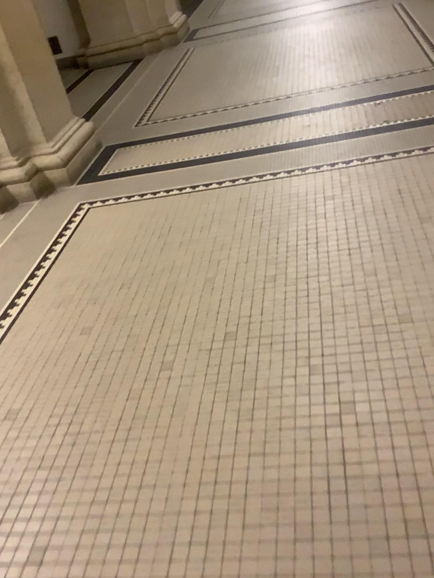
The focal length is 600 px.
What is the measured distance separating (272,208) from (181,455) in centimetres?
157

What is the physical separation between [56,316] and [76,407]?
2.08 feet

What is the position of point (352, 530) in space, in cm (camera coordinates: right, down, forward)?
(32, 58, 145)

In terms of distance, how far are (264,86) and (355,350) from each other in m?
3.46

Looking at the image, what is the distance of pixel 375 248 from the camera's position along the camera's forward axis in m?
2.47

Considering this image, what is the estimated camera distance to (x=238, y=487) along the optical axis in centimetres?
163

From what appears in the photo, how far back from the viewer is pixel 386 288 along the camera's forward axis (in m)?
2.22

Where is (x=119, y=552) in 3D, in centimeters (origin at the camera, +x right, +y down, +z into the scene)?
(-25, 67, 155)

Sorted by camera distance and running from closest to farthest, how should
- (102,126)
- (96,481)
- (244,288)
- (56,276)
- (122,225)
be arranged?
1. (96,481)
2. (244,288)
3. (56,276)
4. (122,225)
5. (102,126)

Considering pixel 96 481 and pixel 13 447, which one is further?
pixel 13 447

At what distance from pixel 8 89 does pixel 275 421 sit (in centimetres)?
287

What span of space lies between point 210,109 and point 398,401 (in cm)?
345

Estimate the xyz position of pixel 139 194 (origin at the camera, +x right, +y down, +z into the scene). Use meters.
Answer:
(-0.46, -0.56, 3.54)

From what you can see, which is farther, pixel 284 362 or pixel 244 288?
pixel 244 288

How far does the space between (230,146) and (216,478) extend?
8.73 feet

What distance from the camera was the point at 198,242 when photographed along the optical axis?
286 centimetres

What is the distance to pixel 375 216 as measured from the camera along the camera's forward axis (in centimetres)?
268

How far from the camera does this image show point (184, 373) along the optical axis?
2.07 metres

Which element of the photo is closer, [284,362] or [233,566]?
[233,566]

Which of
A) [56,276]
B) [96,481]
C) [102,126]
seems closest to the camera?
[96,481]

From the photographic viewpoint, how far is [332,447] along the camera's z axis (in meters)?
1.67

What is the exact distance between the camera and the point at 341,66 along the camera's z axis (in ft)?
15.9

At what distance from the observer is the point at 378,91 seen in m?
4.14
